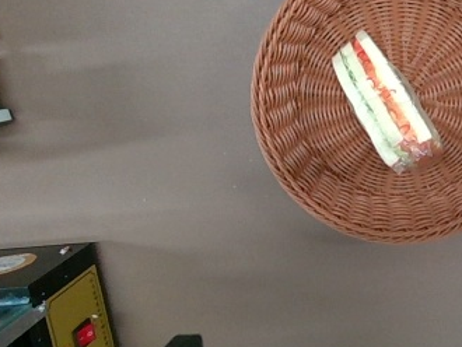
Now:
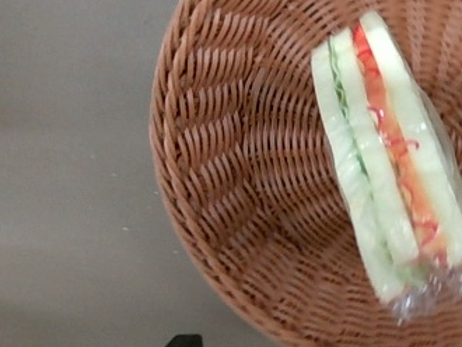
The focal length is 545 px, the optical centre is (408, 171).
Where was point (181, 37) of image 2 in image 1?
[263, 59]
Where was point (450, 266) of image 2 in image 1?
[419, 142]
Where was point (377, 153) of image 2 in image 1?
[375, 99]
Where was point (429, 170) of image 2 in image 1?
[402, 100]
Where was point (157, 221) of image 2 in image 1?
[253, 178]
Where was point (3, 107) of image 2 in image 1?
[158, 122]
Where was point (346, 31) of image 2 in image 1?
[348, 44]
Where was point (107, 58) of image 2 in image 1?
[215, 83]
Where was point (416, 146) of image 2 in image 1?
[394, 91]
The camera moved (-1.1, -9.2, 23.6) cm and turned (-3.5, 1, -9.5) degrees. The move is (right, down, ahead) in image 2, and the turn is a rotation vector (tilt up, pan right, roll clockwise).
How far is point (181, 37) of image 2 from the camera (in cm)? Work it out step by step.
Same point in image 1: (263, 59)
Lens distortion: small
With the camera's turn undone = (263, 59) rotated by (3.5, -1, 9.5) degrees = (274, 0)
Disparity in x = 274 - 181 = 93 px
Pixels from centre = 274 - 408 = -134 px
Depth = (focal length * move right - pixels from centre * move ahead) / disparity = (545 * (-1.1) - (-134) * 23.6) / 93 = (-599.5 - (-3162.4)) / 93 = 2562.9 / 93 = 27.6 cm
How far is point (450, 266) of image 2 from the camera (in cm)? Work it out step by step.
Same point in image 1: (419, 142)
Lens distortion: small
With the camera's turn undone = (419, 142) rotated by (3.5, -1, 9.5) degrees = (417, 110)
Disparity in y = 110 - 266 = -156 px
Pixels from centre = 110 - 171 = -61 px
Depth = (focal length * move down - pixels from centre * move ahead) / disparity = (545 * (-9.2) - (-61) * 23.6) / (-156) = (-5014 - (-1439.6)) / (-156) = -3574.4 / (-156) = 22.9 cm
